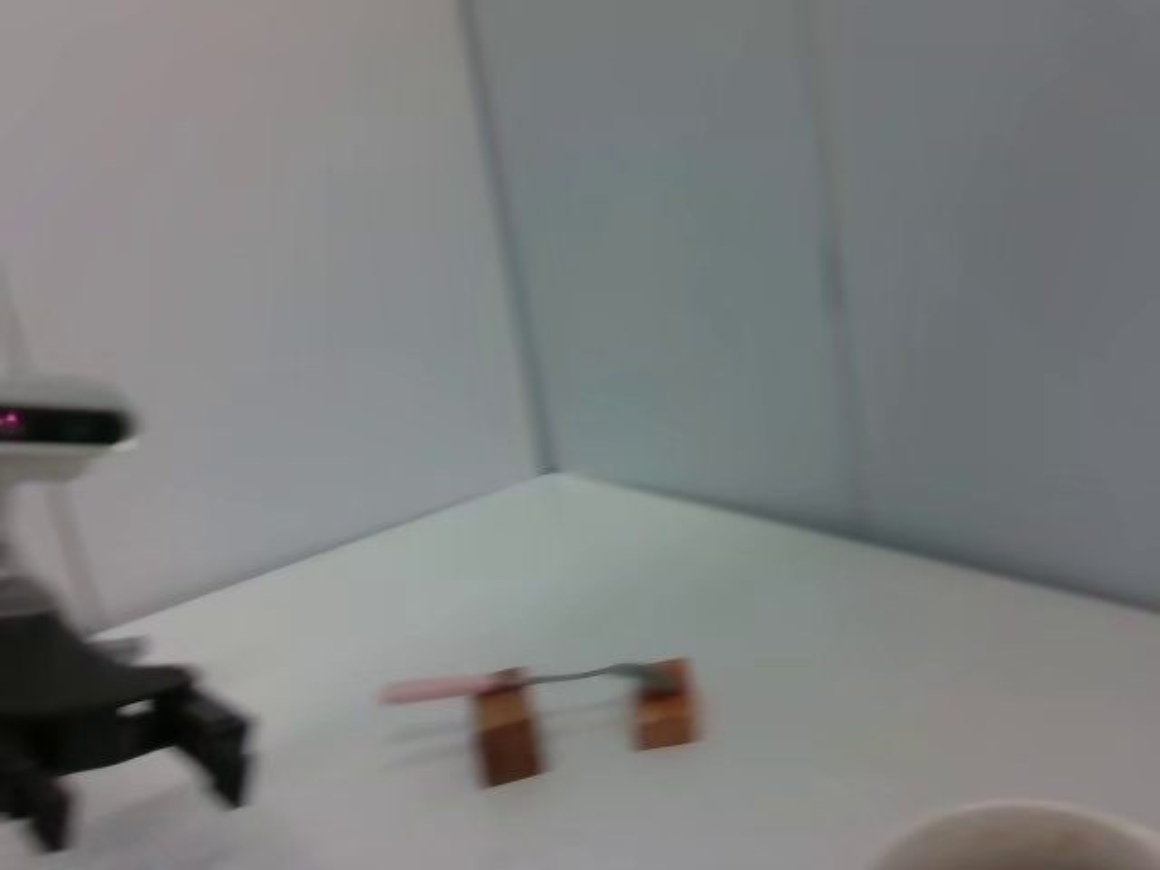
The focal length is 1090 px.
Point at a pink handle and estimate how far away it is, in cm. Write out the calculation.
Location: (448, 687)
Endpoints: (380, 694), (503, 682)
Span in pixels = sqrt((503 - 380)^2 + (694 - 682)^2) = 124 px
True span ≈ 6.3 cm
Distance from the camera = focal length * true span / span in pixels = 1090 * 6.3 / 124 = 55.4 cm
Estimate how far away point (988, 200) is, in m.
0.592
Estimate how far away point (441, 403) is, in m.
0.985
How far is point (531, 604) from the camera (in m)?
0.741
